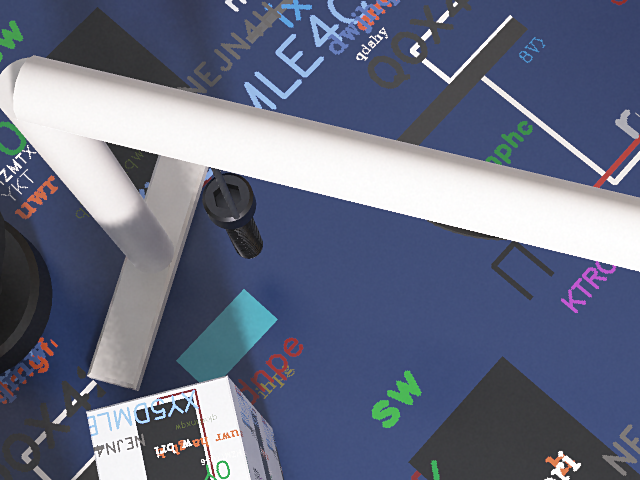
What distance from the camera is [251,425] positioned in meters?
0.55

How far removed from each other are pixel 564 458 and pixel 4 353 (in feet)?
1.05

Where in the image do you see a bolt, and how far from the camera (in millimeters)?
[224,218], 568 millimeters

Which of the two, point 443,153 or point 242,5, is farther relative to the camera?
point 242,5

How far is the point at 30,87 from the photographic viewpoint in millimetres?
452

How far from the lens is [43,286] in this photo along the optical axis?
69.0 centimetres

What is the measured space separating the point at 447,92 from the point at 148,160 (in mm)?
189

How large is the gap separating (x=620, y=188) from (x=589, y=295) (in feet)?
0.23

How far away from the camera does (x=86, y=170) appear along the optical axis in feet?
1.73

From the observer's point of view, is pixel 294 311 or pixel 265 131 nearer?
pixel 265 131

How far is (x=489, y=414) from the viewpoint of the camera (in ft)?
2.22

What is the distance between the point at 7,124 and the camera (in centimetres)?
74.4

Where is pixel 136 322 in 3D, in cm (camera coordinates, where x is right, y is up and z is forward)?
(-10.7, -4.8, 69.2)

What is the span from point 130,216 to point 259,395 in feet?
0.48

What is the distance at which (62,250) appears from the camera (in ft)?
2.36

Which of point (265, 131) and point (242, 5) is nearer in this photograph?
point (265, 131)

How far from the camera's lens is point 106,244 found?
719 millimetres

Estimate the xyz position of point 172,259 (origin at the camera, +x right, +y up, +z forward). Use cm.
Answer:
(-8.7, -1.2, 70.1)
